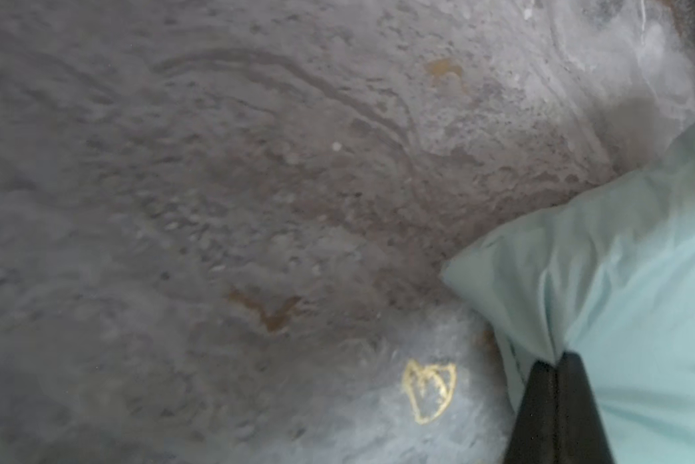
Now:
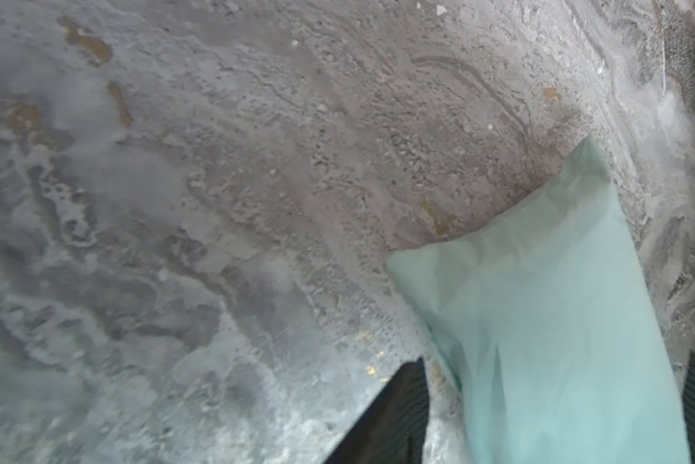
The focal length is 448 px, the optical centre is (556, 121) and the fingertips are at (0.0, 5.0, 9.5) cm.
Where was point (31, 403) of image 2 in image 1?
out of view
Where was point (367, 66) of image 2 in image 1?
[56, 97]
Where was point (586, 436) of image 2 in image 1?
out of view
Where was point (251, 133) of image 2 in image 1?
out of view
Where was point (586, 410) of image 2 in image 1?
out of view
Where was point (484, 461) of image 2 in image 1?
out of view
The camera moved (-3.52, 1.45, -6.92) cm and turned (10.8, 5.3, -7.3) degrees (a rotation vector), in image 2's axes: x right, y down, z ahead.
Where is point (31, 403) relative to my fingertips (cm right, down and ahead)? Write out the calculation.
Match in image 1: out of view, so can't triangulate
Estimated depth ≈ 9.8 cm
Right of the camera ≈ -11.6 cm
Down from the camera ≈ 5.8 cm
From the fingertips = (right, down, depth) − fingertips = (-11.6, 5.8, 9.8) − (0.0, 5.0, 9.5) = (-11.6, 0.8, 0.3) cm
Would closing now pinch that exact spot? no
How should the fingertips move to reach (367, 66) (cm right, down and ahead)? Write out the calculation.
Match in image 1: (56, 97)
Lens distortion: small
Without the rotation = (56, 97) rotated by (-10.8, -5.3, 7.3) degrees = (-41, 110)
Parallax in x = -41 − 367 = -408 px
Pixels from centre = -41 − 556 = -597 px
Depth = (focal length × move right − pixels from centre × move ahead) ÷ parallax = (448 × (-3.52) − (-597) × (-6.92)) ÷ (-408) = (-1576.96 − 4131.24) ÷ (-408) = -5708.2 ÷ (-408) = 14.0 cm
Right of the camera = (x − centre x) × depth ÷ focal length = (367 − 556) × 14.0 ÷ 448 = -5.9 cm
Down from the camera = (y − centre y) × depth ÷ focal length = (66 − 121) × 14.0 ÷ 448 = -1.7 cm
From the fingertips = (right, down, depth) − fingertips = (-5.9, -1.7, 14.0) − (0.0, 5.0, 9.5) = (-5.9, -6.7, 4.5) cm
Would closing now pinch that exact spot? no
